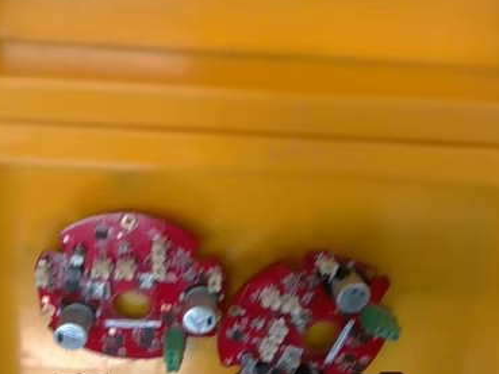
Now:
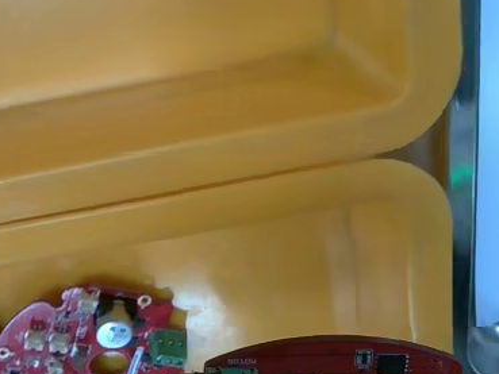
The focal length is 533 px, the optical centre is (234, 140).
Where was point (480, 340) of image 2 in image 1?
out of view
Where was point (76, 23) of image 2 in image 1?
out of view
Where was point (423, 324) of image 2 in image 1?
out of view
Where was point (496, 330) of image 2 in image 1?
out of view
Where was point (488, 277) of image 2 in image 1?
out of view
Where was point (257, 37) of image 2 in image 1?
out of view
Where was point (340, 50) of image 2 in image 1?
out of view
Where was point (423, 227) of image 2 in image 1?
out of view
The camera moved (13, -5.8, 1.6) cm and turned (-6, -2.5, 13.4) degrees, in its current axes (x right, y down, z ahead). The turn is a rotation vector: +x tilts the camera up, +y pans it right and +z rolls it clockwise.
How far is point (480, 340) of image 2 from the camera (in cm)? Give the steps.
In image 1: out of view, so can't triangulate
Depth by eye ≈ 26.7 cm
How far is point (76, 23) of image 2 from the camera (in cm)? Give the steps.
In image 1: out of view, so can't triangulate
Depth by eye ≈ 20.7 cm
